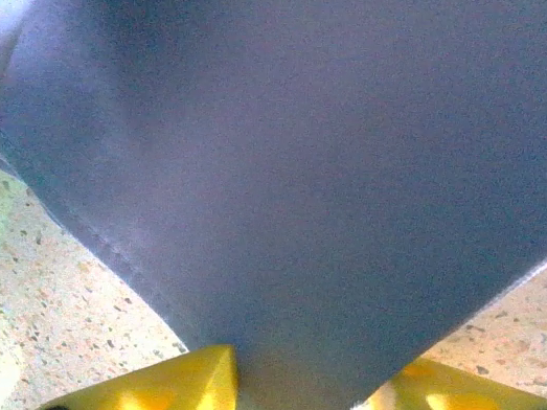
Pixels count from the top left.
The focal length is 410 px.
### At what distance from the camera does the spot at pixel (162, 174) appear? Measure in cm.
About 9.2 centimeters.

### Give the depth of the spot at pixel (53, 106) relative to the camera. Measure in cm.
About 9.9 centimeters.

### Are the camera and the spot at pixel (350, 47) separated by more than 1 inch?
Yes.

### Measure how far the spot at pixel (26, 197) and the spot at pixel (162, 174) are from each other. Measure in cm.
About 5.6 centimeters.

